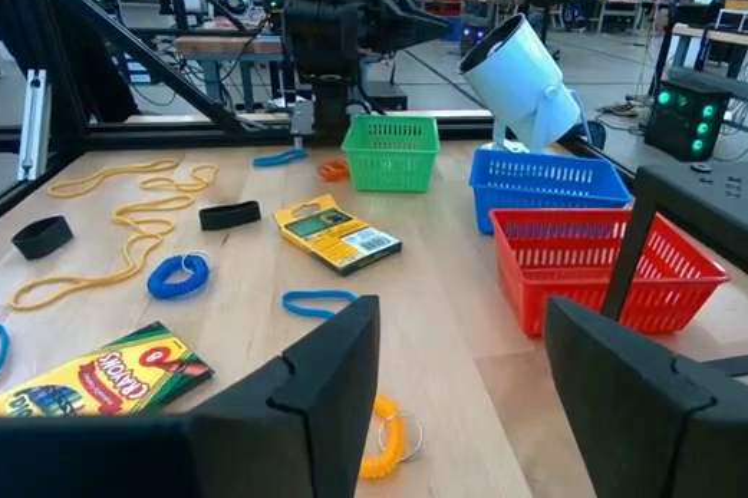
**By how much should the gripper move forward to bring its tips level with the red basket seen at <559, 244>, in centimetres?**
Something like 29.1 centimetres.

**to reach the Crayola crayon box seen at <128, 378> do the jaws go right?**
no

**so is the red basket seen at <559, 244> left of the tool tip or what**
no

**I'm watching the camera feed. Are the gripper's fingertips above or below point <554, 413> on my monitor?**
In the picture, the gripper's fingertips are above point <554, 413>.

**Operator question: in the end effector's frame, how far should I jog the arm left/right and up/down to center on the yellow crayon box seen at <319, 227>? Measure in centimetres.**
It's 11.5 centimetres left and 9.8 centimetres down in the gripper's frame.

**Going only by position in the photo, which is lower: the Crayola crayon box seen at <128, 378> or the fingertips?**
The Crayola crayon box seen at <128, 378> is lower in the photo.

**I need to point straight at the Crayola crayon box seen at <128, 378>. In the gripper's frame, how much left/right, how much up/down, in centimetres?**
Move 19.1 centimetres left and 12.5 centimetres down.

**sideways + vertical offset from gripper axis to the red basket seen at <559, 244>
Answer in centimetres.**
The in-plane displacement from the gripper axis to the red basket seen at <559, 244> amounts to 10.9 centimetres right and 9.7 centimetres down.

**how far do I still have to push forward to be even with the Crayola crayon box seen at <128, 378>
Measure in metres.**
Something like 0.138 metres.

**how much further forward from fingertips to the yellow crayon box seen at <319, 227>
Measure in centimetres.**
Still 33.8 centimetres.

